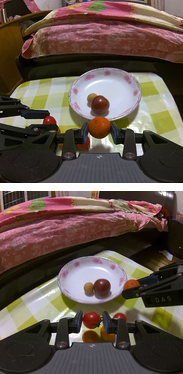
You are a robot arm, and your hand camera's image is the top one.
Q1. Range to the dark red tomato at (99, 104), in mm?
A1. 215 millimeters

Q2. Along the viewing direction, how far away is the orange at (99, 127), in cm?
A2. 12.2 centimeters

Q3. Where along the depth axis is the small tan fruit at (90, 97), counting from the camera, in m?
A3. 0.246 meters

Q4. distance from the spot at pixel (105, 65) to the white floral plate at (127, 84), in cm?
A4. 10.1 centimeters

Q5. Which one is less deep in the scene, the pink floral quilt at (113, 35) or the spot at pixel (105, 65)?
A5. the pink floral quilt at (113, 35)

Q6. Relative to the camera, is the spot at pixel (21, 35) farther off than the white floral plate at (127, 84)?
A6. yep

